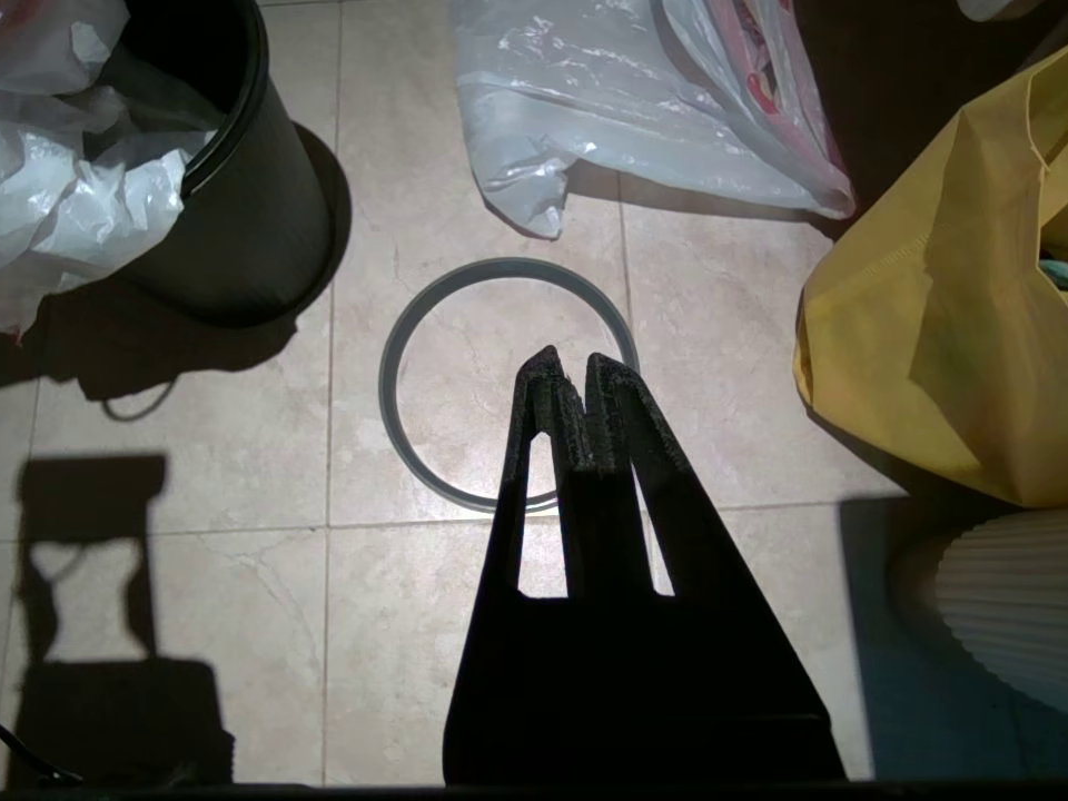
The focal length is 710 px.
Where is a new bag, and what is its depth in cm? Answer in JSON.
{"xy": [591, 101], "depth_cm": 69.4}
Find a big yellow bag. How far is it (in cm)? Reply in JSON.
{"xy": [980, 313], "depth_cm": 48.5}
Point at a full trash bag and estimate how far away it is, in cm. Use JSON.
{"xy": [23, 189], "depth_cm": 42.0}
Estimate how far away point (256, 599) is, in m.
0.653
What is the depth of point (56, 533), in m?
0.673
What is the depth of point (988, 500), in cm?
65.2
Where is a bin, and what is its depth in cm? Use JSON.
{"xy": [256, 223], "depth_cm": 56.7}
